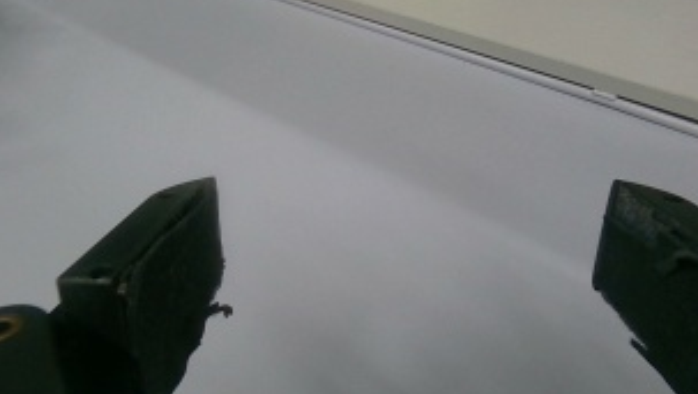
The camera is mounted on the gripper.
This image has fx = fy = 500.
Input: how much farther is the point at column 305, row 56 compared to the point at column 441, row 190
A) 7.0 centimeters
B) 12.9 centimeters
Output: A
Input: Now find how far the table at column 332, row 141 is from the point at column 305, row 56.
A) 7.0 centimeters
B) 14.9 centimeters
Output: A
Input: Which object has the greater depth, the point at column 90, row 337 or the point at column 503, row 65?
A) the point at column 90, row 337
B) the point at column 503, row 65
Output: B
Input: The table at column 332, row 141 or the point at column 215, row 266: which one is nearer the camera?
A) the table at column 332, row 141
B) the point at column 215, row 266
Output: B
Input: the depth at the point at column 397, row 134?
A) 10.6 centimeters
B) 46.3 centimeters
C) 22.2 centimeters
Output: C
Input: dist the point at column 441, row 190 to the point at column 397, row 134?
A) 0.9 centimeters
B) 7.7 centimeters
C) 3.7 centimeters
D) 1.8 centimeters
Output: C
